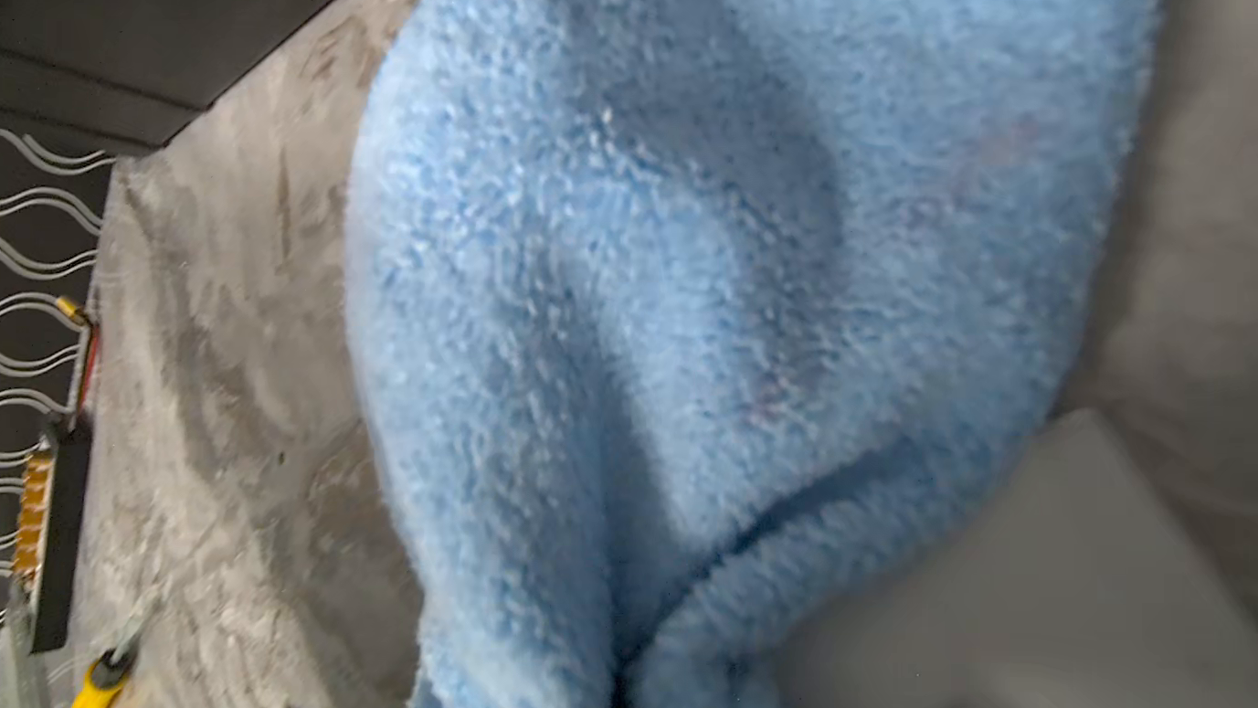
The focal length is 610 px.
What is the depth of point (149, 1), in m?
0.23
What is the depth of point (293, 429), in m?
0.22
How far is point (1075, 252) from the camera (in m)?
0.08
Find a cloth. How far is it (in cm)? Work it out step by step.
Pixel: (755, 101)
Endpoints: (351, 352), (1067, 367)
Apparent size = sqrt((1067 - 351)^2 + (367 - 352)^2) = 716 px
Physical size ≈ 10.3 cm
Depth = focal length * physical size / apparent size = 610 * 10.3 / 716 = 8.8 cm
